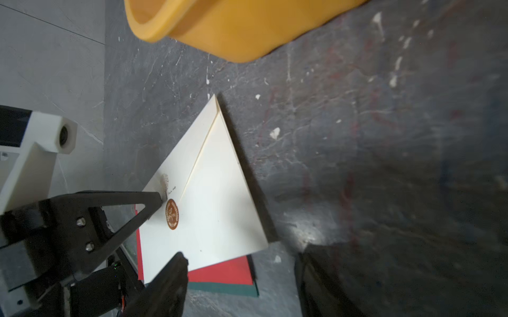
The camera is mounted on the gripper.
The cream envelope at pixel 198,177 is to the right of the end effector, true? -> no
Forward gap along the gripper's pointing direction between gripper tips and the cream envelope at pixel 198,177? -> 6.9 cm in the pointing direction.
